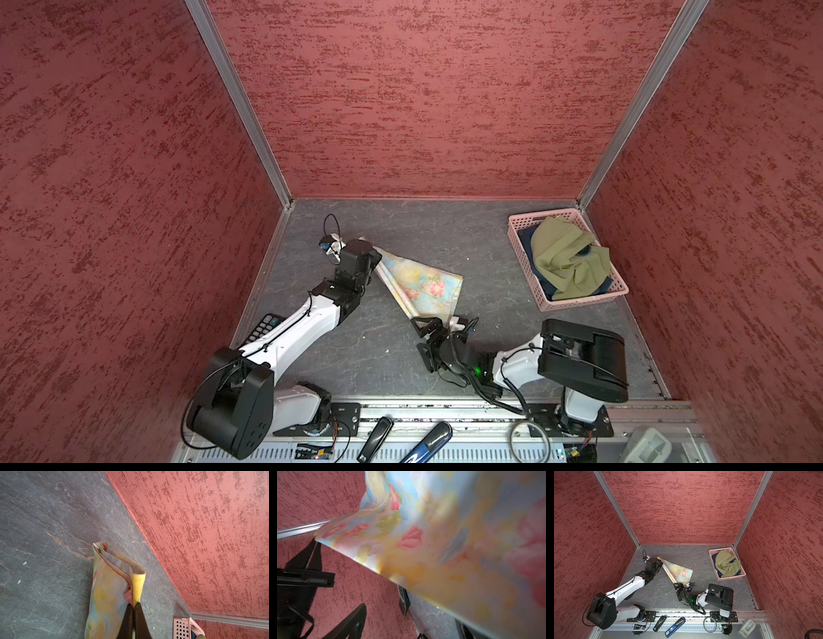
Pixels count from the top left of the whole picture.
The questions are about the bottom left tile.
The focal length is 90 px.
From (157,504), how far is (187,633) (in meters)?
0.55

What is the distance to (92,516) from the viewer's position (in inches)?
11.38

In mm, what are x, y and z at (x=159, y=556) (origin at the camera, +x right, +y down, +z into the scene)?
(153, 15, 554)

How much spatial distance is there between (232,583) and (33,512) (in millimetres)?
779

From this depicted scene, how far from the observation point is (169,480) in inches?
13.05

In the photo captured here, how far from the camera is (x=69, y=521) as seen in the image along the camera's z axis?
0.771ft

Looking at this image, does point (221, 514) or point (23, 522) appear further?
point (221, 514)

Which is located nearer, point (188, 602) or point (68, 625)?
point (68, 625)

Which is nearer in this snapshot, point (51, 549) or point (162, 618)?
point (51, 549)

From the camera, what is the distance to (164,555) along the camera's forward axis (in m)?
0.53

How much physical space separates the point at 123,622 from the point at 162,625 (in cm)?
44.7

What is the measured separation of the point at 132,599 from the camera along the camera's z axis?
0.09 m

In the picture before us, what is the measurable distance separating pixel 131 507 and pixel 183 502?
0.22 metres

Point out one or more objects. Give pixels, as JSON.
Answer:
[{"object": "floral skirt", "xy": [107, 587]}]

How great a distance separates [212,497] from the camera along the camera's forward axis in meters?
0.31

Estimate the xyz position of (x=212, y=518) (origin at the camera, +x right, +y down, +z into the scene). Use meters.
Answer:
(0.288, -0.123, 0.343)

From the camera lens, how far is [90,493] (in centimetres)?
30.2

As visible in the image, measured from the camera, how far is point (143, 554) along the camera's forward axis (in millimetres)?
440
